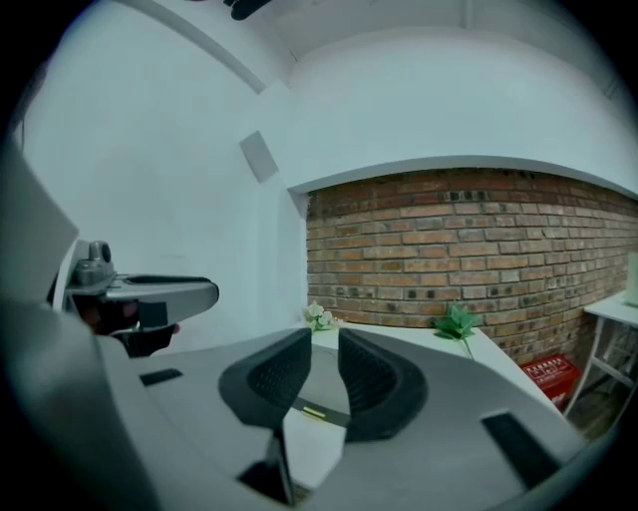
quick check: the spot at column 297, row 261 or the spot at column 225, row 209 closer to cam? The spot at column 225, row 209
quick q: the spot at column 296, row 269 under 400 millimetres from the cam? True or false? False
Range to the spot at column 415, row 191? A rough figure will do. 582 millimetres
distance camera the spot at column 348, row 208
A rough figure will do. 716 millimetres
